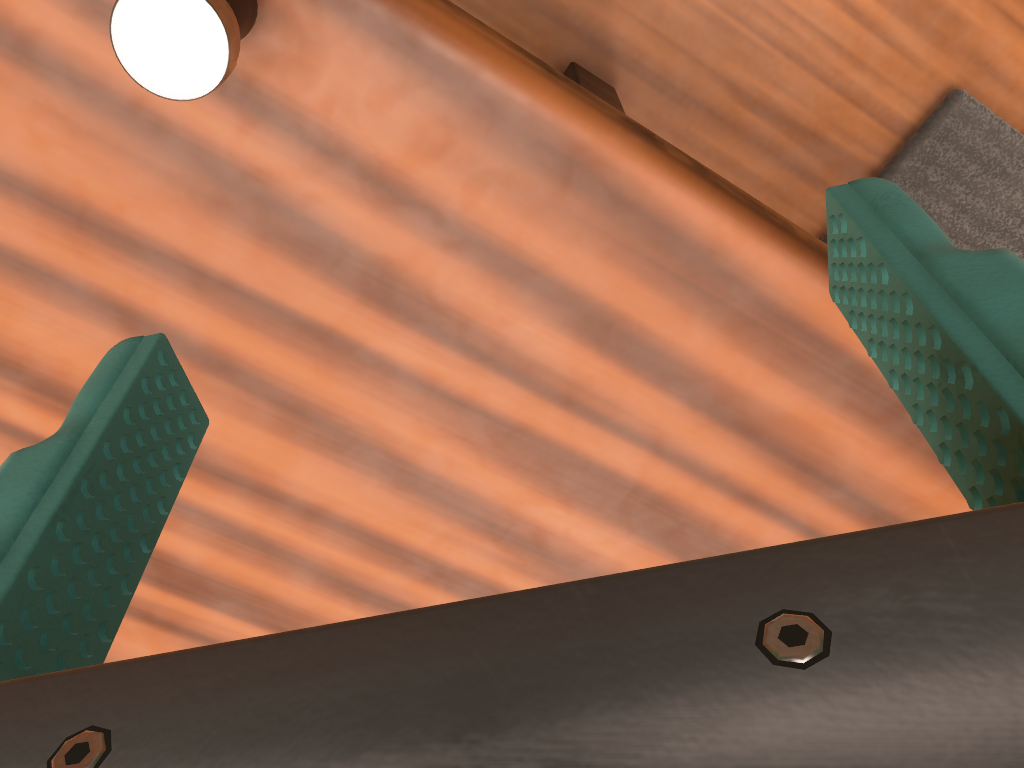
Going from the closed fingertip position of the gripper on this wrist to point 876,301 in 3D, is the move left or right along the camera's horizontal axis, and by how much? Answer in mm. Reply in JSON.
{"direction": "right", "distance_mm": 53}

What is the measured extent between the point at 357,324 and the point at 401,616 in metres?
0.405

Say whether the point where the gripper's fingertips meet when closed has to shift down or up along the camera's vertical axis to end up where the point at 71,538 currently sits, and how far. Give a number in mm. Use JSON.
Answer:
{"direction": "down", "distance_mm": 32}

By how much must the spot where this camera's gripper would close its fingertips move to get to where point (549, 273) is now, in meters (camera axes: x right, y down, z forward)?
(0.022, -0.043, 0.297)

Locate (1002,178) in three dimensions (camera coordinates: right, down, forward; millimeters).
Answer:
(657, -275, 1199)

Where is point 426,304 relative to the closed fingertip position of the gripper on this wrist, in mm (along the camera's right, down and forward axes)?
(-41, -29, 305)

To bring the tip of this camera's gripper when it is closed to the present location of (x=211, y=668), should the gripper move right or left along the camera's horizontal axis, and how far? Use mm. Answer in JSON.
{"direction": "left", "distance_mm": 20}

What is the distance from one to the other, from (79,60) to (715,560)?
16.12 inches

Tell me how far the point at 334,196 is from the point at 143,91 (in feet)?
0.305

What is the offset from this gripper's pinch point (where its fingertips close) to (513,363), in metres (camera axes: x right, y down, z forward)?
(0.004, 0.001, 0.326)

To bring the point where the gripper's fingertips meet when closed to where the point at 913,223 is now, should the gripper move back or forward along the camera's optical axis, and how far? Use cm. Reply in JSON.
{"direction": "back", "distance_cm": 2.8}

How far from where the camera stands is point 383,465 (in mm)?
515

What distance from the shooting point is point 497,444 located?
0.509m

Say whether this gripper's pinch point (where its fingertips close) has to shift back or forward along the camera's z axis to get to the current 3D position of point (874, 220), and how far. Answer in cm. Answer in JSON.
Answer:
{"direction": "back", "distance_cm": 2.4}

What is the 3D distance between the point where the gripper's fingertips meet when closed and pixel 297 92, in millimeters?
286

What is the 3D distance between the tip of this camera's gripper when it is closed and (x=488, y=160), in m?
0.280

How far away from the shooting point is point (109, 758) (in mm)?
63

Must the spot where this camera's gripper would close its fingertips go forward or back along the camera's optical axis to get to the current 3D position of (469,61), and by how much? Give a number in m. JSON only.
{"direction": "forward", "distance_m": 0.240}

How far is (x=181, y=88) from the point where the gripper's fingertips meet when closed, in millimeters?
231

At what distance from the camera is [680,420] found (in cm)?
50.2
